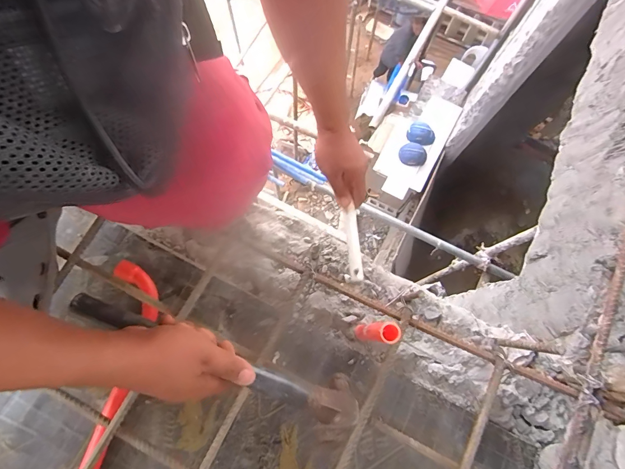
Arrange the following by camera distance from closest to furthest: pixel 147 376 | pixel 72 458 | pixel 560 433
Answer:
1. pixel 147 376
2. pixel 72 458
3. pixel 560 433

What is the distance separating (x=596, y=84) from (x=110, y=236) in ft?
4.54

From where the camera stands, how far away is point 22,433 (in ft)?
1.67

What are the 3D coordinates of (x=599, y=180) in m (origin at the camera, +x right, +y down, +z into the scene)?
(0.664, -0.125, 0.801)

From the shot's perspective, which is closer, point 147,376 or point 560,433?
point 147,376

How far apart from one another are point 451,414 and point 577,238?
0.51m

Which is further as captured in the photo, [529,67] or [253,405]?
[529,67]

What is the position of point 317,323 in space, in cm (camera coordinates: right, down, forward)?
(0.8, 15.8, 61.1)

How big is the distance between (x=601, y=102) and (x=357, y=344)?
3.278 ft

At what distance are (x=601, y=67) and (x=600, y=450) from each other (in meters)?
1.14

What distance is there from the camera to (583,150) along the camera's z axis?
3.085ft

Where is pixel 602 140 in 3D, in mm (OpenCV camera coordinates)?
(726, -235, 865)

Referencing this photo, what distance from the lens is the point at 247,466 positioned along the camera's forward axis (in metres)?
0.48

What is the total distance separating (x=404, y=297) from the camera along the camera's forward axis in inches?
20.99

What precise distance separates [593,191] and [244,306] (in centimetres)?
83.0

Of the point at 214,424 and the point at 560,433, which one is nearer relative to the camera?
the point at 214,424

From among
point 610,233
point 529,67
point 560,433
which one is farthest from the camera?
point 529,67

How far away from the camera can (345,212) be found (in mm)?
578

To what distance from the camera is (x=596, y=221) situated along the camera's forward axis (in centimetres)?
73.1

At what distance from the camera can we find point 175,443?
51.1 centimetres

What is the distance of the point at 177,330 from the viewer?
1.098 feet

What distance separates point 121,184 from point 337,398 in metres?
0.33

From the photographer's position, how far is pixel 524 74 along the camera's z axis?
7.749 feet
